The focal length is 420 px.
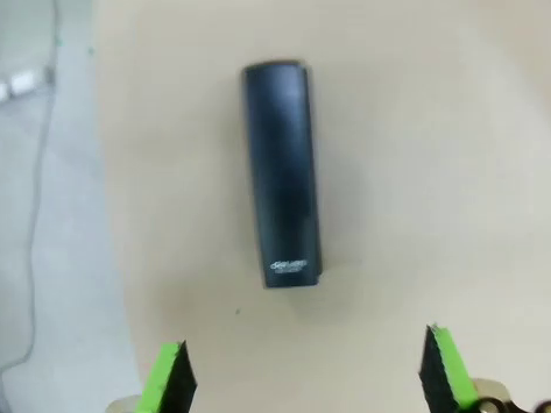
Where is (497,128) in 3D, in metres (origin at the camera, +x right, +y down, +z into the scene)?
(0.134, -0.049, 0.227)

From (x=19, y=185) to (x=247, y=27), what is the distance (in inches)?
49.79

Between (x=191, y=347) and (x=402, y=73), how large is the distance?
8.38 inches

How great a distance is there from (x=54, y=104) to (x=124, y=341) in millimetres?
774

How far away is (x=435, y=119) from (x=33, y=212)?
4.290 feet

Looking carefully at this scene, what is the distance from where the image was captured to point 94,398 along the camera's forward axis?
49.06 inches

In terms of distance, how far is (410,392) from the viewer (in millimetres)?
246

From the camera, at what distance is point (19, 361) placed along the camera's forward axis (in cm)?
126.2

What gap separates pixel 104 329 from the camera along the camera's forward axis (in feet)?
3.985

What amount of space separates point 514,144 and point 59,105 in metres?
1.267

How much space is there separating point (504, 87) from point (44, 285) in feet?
4.525

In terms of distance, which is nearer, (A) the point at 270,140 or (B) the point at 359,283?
(A) the point at 270,140

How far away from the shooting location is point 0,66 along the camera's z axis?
115.7 cm

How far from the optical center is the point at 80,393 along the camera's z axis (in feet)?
4.100

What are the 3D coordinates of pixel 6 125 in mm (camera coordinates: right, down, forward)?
(-891, -284, 1186)

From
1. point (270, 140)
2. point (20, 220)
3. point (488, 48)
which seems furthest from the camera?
point (20, 220)

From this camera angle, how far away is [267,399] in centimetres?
25.5

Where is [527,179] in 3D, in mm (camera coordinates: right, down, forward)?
(155, -19, 228)

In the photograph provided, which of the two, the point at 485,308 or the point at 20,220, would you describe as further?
the point at 20,220

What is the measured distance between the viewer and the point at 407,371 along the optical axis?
0.245m

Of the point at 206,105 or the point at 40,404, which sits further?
the point at 40,404

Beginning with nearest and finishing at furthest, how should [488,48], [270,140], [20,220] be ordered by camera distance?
[270,140] < [488,48] < [20,220]

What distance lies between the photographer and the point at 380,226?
239 millimetres
